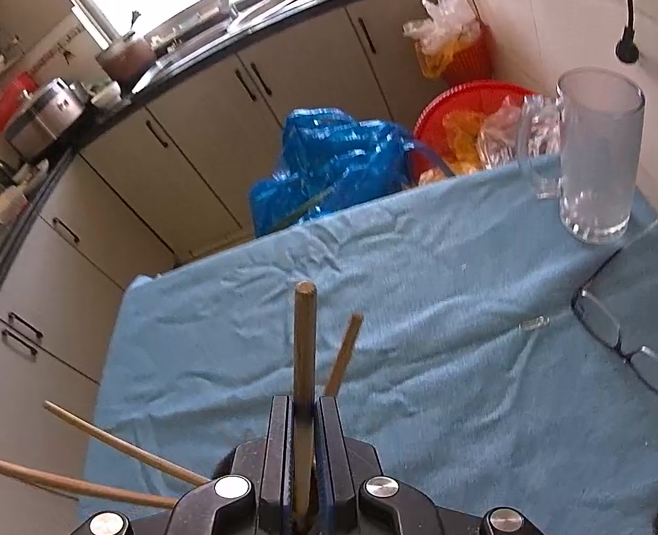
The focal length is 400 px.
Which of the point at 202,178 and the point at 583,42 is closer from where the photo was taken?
the point at 583,42

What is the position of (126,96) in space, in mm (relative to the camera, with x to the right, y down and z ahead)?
(-750, -669, 1294)

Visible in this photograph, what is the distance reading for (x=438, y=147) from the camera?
0.77m

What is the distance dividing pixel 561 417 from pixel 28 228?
1.34 meters

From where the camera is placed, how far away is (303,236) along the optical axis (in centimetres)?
48.7

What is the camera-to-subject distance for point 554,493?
22.6 centimetres

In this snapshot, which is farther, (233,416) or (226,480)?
(233,416)

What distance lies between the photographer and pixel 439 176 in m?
0.69

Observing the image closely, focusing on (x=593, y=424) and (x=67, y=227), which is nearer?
(x=593, y=424)

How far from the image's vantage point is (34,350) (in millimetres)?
895

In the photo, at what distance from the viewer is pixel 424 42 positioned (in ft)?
3.04

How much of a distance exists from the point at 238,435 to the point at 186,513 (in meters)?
0.31

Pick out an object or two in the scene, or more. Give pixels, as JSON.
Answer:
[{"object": "glass mug", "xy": [596, 157]}]

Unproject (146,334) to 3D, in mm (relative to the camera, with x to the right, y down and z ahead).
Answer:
(-242, 87, 490)

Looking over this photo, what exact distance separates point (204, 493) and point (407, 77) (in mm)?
1363

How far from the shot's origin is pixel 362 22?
1074mm

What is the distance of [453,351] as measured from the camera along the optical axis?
330 mm

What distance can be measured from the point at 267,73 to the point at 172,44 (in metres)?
0.68
